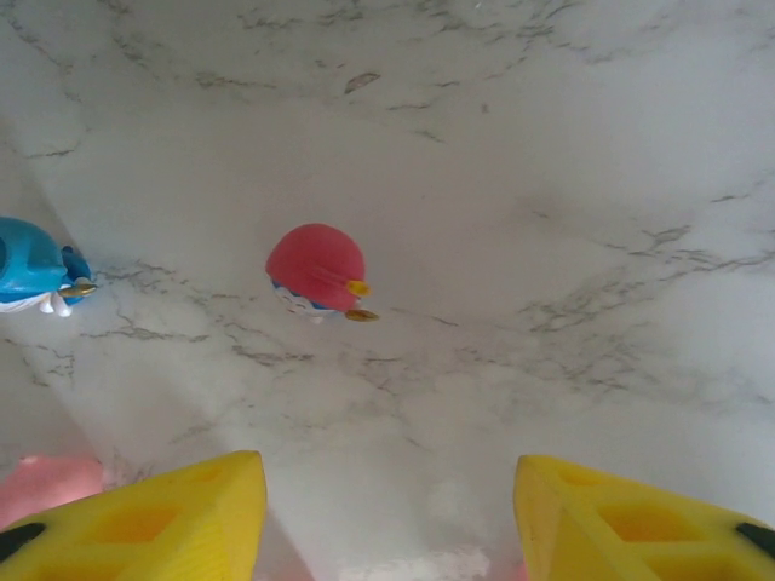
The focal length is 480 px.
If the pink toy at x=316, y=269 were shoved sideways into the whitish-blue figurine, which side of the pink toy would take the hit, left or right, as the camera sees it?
left

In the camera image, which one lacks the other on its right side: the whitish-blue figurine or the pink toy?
the pink toy

